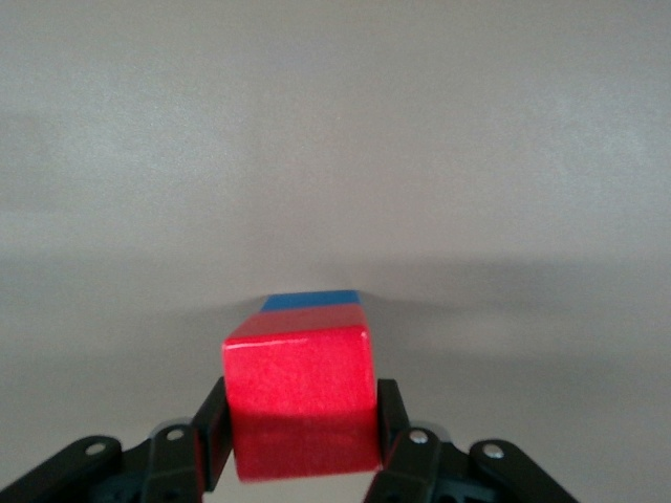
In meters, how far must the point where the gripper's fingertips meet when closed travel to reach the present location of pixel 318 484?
0.107

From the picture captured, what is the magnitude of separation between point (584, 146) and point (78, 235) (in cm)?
28.0

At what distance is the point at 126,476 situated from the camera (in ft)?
0.343

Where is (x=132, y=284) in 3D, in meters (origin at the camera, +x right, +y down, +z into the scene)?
(-0.114, 0.017, 0.224)

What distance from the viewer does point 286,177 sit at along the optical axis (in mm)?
218

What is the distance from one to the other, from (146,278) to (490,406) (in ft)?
0.683

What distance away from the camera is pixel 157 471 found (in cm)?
9.8

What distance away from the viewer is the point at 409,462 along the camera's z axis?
10.2 centimetres

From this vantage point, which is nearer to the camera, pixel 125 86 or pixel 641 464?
pixel 125 86

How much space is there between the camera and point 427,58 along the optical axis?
0.211 m

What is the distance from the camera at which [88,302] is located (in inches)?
8.86

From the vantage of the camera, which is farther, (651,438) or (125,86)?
(651,438)

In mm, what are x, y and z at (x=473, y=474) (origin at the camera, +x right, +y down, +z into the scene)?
(35, 58, 105)

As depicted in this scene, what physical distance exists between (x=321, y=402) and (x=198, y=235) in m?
0.126

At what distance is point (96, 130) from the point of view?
0.215 m

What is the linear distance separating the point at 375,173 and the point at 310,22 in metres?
0.085

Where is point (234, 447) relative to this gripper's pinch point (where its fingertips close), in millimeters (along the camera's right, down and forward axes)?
(-24, 6, -27)

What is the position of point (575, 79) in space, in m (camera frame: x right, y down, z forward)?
(0.126, -0.092, 0.213)

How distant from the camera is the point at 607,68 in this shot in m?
0.213

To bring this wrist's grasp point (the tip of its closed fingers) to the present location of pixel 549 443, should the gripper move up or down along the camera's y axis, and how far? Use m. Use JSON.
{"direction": "down", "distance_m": 0.052}

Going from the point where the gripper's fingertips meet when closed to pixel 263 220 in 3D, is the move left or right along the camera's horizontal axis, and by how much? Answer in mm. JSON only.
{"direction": "left", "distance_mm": 30}

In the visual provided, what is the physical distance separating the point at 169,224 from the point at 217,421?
0.419ft

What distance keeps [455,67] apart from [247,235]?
14.2 centimetres

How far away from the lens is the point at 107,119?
0.214 m
